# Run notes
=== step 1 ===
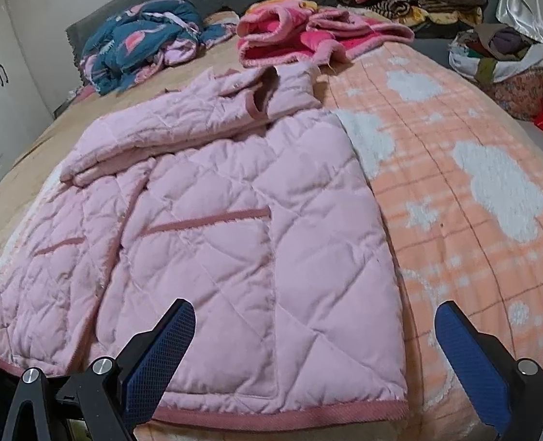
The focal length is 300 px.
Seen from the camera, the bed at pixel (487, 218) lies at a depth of 22.5 cm.
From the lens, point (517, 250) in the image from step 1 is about 19.4 cm away.
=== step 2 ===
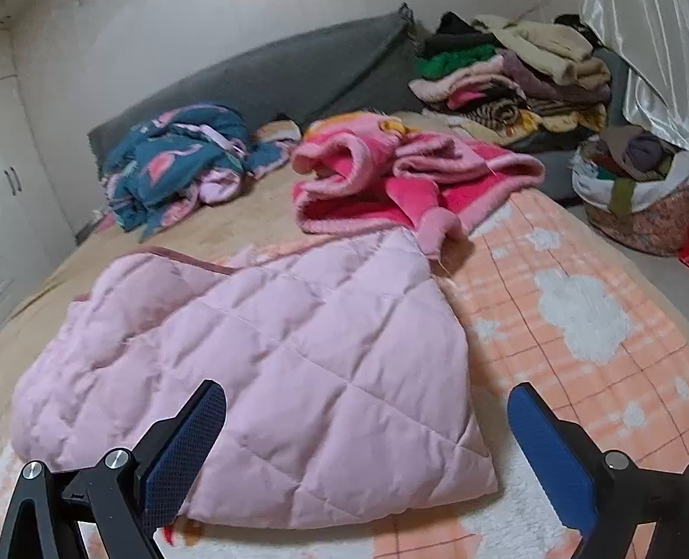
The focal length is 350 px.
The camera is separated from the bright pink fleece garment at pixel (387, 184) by 62.1 cm.
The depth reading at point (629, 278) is 31.0 cm.
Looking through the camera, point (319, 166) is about 73.9 cm away.
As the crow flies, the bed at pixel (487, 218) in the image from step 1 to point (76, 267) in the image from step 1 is 44.4 cm.
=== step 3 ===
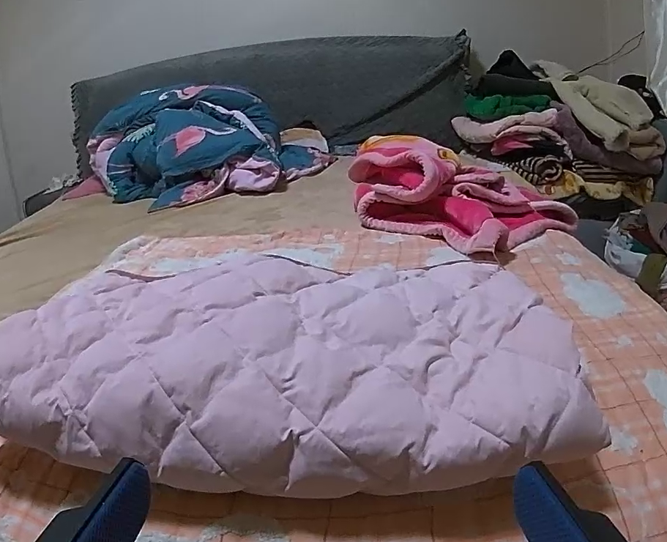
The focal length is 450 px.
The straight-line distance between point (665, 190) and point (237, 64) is 212.6 cm.
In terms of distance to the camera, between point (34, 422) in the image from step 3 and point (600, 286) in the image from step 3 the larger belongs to point (600, 286) in the image from step 3.
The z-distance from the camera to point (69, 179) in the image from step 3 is 248.4 cm.
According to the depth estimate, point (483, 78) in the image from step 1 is 100.0 cm from the camera.
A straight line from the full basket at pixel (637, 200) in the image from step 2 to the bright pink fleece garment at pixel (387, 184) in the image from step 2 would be 96.9 cm long.
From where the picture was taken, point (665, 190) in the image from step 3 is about 153.1 cm away.
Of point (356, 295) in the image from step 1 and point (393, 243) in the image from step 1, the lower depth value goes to point (356, 295) in the image from step 1.
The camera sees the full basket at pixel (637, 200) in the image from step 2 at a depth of 87.1 cm.
